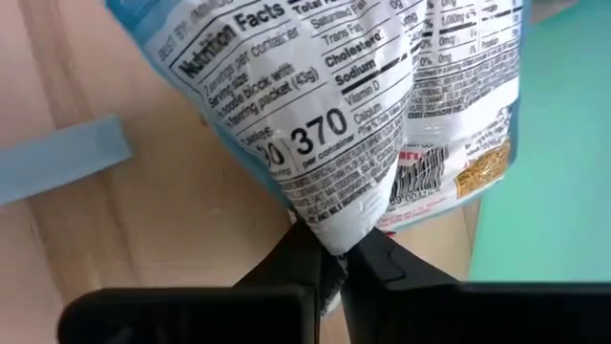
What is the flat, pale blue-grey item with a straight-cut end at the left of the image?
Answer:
A strip, possibly of tape.
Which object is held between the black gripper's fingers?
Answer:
The crumpled food packet.
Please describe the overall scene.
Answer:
A black gripper at the bottom of the image pinches a crumpled white and silver food packet with blue edges and printed nutrition information. Behind it is a light brown surface, with a pale blue-grey strip on the left and a plain green area on the right.
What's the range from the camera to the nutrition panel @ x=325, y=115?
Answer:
2.7 in
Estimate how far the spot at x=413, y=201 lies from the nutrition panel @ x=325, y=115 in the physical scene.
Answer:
2.1 in
